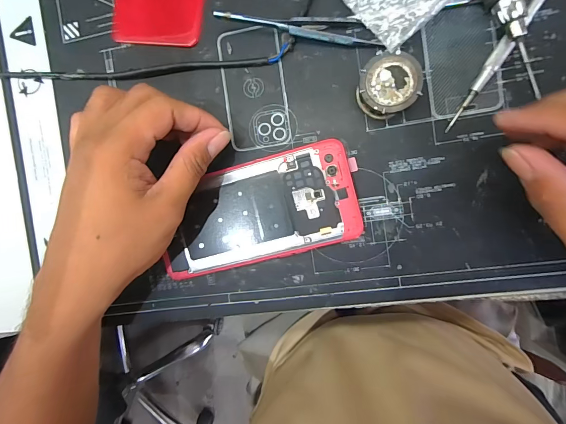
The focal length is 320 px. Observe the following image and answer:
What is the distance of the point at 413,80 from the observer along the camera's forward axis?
21.3 cm

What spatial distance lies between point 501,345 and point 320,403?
268 millimetres

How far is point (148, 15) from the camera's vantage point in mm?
245

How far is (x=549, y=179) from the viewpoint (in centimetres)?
16.8

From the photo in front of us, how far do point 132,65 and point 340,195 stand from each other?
19.4 centimetres

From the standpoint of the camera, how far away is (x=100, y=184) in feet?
0.564

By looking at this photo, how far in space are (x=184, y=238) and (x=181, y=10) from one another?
0.577 feet

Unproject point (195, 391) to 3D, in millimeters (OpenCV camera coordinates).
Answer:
(-288, 589, 1056)

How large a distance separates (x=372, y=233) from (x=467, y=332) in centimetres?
26.6

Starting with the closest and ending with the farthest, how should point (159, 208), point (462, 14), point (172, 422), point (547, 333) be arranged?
1. point (159, 208)
2. point (462, 14)
3. point (547, 333)
4. point (172, 422)

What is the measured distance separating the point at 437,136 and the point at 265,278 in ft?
0.534

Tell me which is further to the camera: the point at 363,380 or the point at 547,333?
the point at 547,333

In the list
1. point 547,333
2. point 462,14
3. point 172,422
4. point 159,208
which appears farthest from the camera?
point 172,422

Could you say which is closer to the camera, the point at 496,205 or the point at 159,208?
the point at 159,208

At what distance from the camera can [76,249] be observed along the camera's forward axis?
176mm

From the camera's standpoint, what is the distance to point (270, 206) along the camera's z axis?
24.3 cm

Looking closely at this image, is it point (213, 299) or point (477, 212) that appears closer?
point (477, 212)

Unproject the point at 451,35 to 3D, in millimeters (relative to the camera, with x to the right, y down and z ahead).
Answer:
(116, -122, 231)

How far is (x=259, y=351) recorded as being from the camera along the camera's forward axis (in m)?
0.475

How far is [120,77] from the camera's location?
254 millimetres

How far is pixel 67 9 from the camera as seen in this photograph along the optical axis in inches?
10.17

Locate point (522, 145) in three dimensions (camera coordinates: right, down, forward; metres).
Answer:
(0.124, -0.034, 0.175)

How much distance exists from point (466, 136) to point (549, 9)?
94mm
